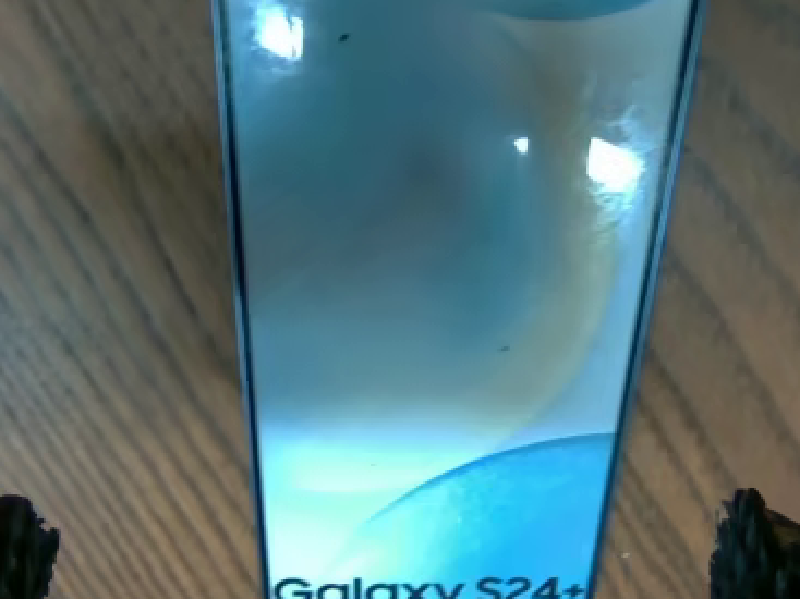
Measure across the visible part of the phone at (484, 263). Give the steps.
True size ≈ 7.6 cm
Edges: (236, 263), (655, 263)
Size in the image = 655 - 236 = 419 px
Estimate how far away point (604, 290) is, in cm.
13.0
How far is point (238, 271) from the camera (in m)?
0.129
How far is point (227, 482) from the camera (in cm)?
15.7
